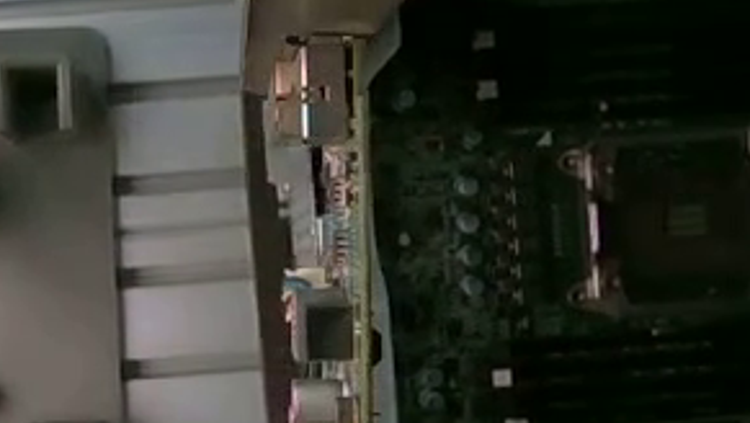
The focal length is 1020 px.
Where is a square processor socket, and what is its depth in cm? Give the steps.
Position in the image: (681, 205)
Endpoints: (671, 135), (684, 308)
Size in pixels = √((684 - 671)² + (308 - 135)²) = 173 px
Physical size ≈ 7.2 cm
Depth = focal length × physical size / size in pixels = 1020 × 7.2 / 173 = 42.5 cm
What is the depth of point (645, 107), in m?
0.42
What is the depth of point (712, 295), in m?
0.42
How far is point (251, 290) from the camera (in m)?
0.44
